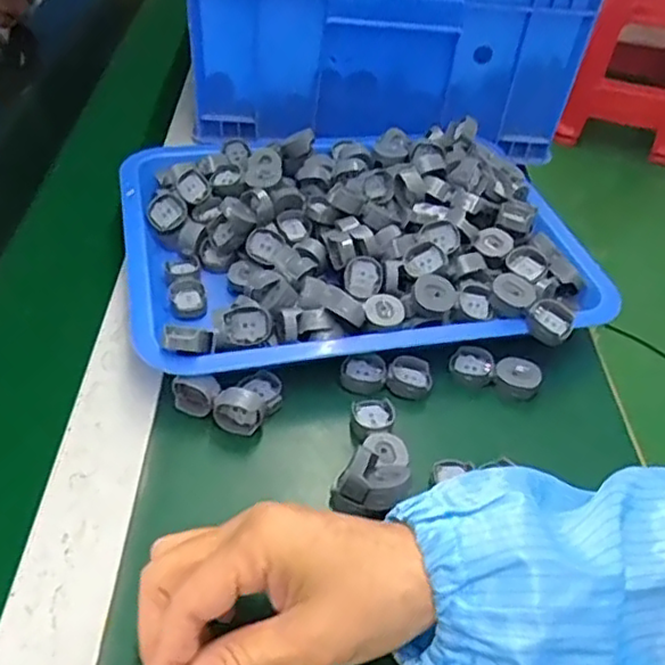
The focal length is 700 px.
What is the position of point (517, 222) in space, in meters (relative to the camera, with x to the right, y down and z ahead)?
(0.135, -0.080, 0.508)

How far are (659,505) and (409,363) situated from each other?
0.572 feet

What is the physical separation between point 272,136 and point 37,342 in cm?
29.2

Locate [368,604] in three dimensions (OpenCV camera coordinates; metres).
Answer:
(0.014, 0.104, 0.266)

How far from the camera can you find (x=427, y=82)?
61.6 cm

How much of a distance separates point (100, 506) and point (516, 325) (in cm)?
27.6

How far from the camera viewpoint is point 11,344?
0.478 metres

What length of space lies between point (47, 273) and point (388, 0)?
34.3 cm

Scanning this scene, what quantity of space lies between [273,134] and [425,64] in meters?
0.150

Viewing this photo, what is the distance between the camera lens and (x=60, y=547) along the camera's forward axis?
0.352 metres

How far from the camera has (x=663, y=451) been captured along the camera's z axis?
1.700m

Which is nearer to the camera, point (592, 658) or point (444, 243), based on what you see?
point (592, 658)

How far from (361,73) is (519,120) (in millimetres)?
152

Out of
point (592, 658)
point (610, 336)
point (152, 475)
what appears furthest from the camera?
point (610, 336)

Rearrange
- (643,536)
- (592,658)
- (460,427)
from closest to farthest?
(592,658) → (643,536) → (460,427)

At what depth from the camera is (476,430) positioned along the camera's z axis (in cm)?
43.8

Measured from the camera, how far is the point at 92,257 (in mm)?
550

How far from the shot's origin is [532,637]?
9.91 inches

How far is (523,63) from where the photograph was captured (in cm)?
60.2

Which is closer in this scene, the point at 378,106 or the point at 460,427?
the point at 460,427

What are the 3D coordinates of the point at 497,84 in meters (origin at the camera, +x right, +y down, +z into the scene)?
(0.146, -0.220, 0.617)

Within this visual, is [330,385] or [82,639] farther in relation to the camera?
[330,385]

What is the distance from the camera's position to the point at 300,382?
17.25 inches
